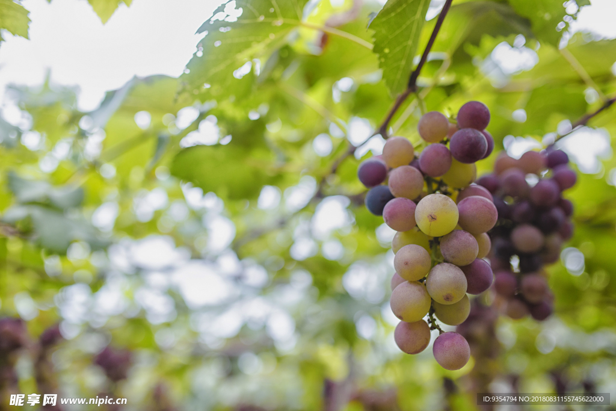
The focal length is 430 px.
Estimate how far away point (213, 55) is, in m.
0.263
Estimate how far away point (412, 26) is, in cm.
23.0
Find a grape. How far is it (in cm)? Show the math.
Pixel: (436, 215)
Opposite edges: (416, 207), (457, 222)
Span in the image = sqrt((457 - 416)^2 + (222 - 207)^2) = 44 px
Actual span ≈ 2.0 cm
Depth = focal length * actual span / span in the image = 430 * 2.0 / 44 = 19.5 cm
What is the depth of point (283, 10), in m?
0.264
